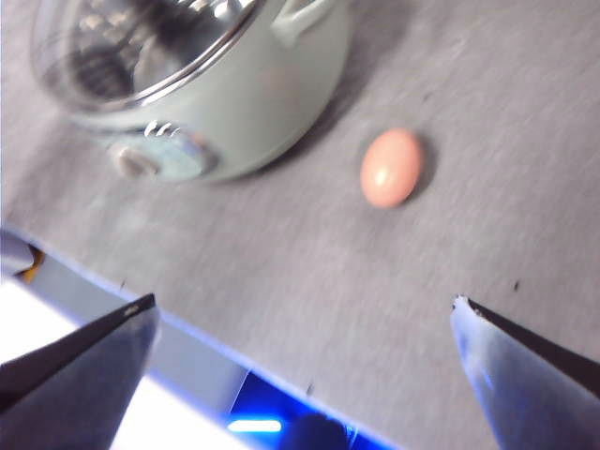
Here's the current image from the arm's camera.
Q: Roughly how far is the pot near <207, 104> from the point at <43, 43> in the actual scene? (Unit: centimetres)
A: 18.6 centimetres
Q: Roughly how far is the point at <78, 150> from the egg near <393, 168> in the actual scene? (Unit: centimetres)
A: 40.3 centimetres
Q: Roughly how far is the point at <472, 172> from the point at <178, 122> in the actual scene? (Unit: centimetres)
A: 21.8 centimetres
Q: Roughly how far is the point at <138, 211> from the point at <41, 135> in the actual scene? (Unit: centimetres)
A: 22.7 centimetres
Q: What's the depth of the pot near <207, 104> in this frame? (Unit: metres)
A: 0.288 metres
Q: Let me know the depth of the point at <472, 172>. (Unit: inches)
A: 12.6 inches
